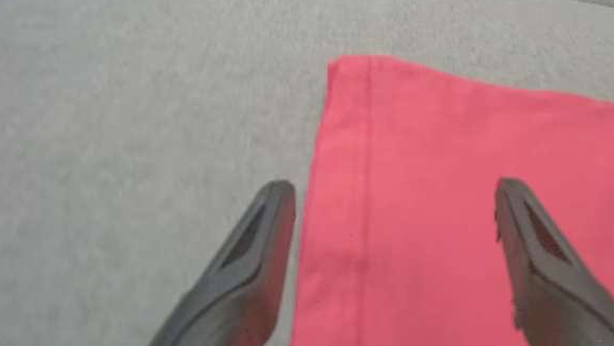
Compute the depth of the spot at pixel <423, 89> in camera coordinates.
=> 20.2 centimetres
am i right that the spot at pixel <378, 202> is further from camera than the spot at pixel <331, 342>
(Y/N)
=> Y
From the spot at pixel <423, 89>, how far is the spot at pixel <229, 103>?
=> 7.5 centimetres
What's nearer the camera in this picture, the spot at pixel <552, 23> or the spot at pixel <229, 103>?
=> the spot at pixel <229, 103>
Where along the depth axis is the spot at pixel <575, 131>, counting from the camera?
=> 18.8 centimetres
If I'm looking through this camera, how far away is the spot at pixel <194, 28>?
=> 24.3 centimetres
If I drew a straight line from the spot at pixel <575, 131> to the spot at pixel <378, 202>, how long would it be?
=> 8.9 centimetres
